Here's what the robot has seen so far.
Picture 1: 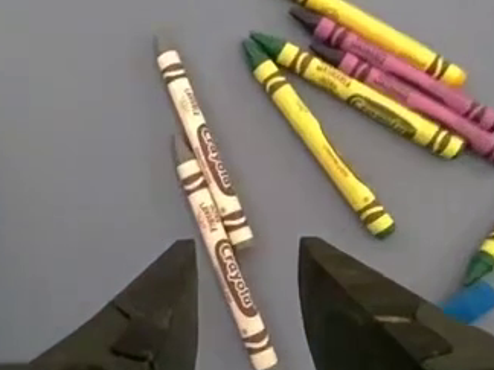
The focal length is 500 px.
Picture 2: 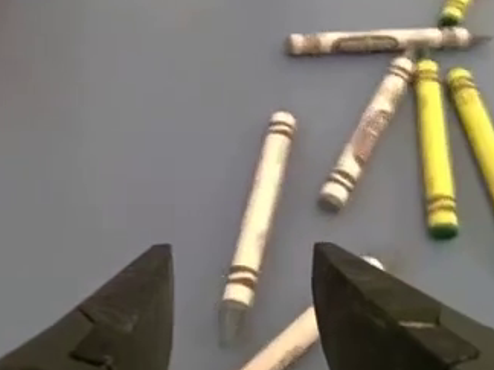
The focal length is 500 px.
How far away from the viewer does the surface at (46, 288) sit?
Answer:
about 0.155m
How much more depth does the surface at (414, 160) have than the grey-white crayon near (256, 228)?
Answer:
about 0.030m
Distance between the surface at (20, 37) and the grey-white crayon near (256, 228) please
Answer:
about 0.141m
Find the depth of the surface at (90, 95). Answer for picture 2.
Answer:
about 0.199m
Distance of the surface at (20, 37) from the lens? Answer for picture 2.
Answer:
about 0.214m
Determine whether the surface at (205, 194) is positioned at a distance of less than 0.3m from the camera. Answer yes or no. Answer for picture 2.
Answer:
yes
